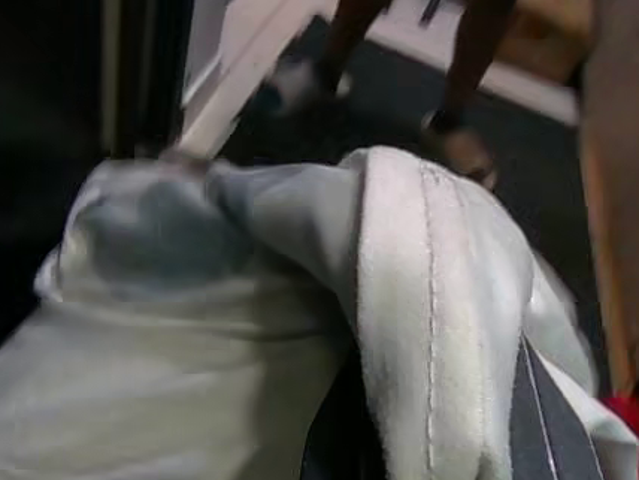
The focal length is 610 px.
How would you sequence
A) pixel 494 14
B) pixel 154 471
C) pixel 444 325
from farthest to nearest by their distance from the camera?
pixel 494 14 → pixel 154 471 → pixel 444 325

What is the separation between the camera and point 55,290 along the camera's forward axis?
0.150 meters

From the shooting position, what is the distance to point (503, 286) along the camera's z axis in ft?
0.257

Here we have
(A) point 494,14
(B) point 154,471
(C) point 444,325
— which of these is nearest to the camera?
(C) point 444,325

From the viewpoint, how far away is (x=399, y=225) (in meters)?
0.079

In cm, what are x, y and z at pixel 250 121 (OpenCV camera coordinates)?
(-13.2, -22.5, 117.2)

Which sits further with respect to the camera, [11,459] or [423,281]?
[11,459]

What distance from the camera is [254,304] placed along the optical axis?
12.7 cm

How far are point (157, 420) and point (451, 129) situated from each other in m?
1.249

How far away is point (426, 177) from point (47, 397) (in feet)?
0.298

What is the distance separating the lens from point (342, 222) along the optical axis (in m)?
0.091

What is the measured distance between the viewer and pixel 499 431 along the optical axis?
65mm

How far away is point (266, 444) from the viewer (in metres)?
0.113

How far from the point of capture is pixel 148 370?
12.9 centimetres

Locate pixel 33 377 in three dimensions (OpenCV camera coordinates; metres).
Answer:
(-0.061, 0.029, 0.133)

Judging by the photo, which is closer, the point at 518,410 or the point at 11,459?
the point at 518,410

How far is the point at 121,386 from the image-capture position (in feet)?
0.420

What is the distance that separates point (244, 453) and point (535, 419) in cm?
6.0

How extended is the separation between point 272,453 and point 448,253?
5.6cm

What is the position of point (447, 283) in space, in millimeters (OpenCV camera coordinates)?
(16, 5, 74)

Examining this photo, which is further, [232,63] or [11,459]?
[232,63]

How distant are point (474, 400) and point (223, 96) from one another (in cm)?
118.4

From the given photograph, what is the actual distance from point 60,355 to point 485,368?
102mm
